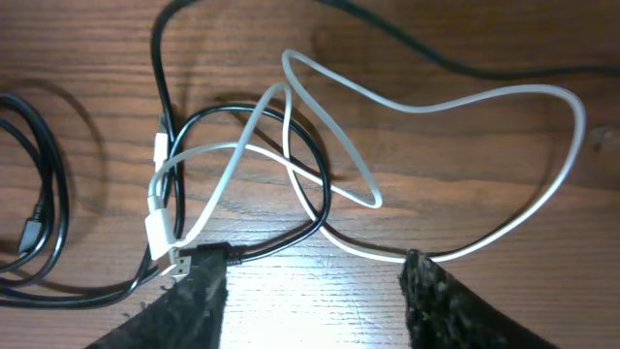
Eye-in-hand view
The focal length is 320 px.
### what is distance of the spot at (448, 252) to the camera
19.0 centimeters

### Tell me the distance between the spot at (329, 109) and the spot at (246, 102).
5.0 centimeters

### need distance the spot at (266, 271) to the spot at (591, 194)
19.8 centimeters

